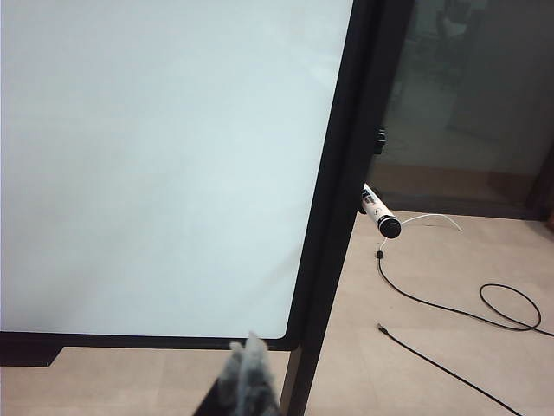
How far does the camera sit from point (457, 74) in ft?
6.345

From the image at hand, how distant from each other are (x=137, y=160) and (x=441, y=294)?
1.569m

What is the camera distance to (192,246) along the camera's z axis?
1.117 feet

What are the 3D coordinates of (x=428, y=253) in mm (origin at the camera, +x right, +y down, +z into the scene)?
(700, 224, 1891)

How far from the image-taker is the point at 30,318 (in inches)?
14.26

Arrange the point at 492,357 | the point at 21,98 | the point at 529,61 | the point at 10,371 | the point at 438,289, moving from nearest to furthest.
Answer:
the point at 21,98, the point at 10,371, the point at 492,357, the point at 438,289, the point at 529,61

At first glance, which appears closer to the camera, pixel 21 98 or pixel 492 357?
pixel 21 98

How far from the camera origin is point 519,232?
2.273 metres

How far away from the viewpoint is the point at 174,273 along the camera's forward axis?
0.352 meters

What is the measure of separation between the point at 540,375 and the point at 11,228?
1544mm

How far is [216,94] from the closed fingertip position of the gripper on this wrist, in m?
0.223

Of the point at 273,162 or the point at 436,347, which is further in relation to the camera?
the point at 436,347

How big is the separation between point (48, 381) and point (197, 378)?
38.0 cm

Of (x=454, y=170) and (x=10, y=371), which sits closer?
(x=10, y=371)

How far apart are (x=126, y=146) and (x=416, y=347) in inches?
50.33

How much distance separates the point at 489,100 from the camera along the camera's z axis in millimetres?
2023

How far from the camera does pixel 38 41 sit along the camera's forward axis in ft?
0.841

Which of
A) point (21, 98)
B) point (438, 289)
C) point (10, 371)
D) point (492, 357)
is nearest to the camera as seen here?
point (21, 98)

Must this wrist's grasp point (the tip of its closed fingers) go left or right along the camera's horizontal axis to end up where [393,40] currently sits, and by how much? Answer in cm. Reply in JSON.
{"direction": "right", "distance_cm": 8.2}

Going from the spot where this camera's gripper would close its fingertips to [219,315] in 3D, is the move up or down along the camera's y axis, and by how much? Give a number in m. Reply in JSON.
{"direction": "down", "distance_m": 0.068}

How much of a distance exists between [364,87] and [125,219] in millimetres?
213

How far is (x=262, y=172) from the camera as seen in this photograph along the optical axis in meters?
0.313

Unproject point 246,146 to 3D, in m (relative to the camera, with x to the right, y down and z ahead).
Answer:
(-0.027, -0.047, 0.302)

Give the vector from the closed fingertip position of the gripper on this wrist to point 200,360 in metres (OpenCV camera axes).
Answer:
(-0.227, 0.409, 1.048)

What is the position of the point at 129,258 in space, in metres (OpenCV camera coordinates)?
(-0.132, 0.045, 0.341)

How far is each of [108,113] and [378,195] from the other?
80.96 inches

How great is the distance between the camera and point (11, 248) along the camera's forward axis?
32.7cm
